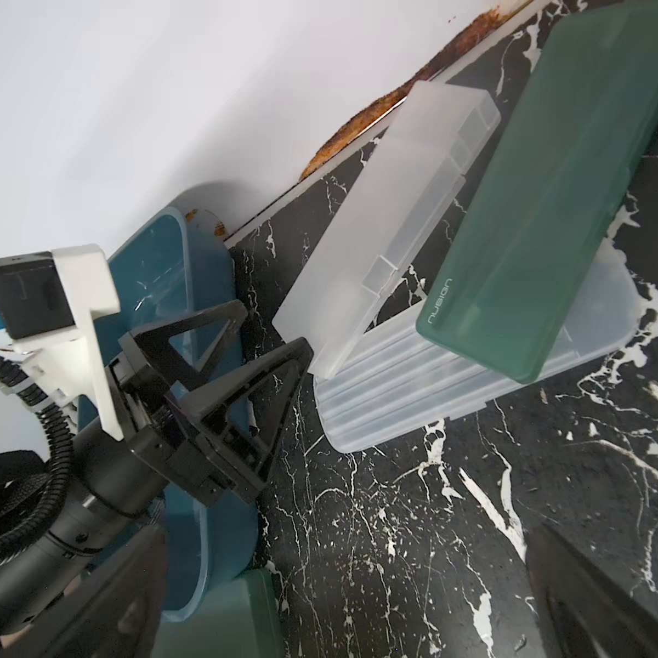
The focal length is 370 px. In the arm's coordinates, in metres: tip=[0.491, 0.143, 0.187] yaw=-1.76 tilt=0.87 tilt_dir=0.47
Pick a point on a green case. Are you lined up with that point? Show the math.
Green case: pixel (547, 199)
Where the gripper would land if lowered straight down: (511, 465)
Error right in the picture ≈ 0.038 m
Error up in the picture ≈ 0.133 m
Picture right, in the arm's axes = (cos(yaw), sin(yaw)) = (cos(-1.76), sin(-1.76)) = (-0.188, -0.982)
Picture up, in the arm's axes = (-sin(yaw), cos(yaw)) = (0.982, -0.188)
Move = error right * picture right + error up * picture up = 0.038 * (-0.188, -0.982) + 0.133 * (0.982, -0.188) = (0.123, -0.062) m
New position = tip + move = (0.491, 0.143) + (0.123, -0.062) = (0.614, 0.081) m
Length of the move = sqrt(0.123^2 + (-0.062)^2) = 0.138 m
Lined up (within 0.02 m)? 0.138 >= 0.02, so no
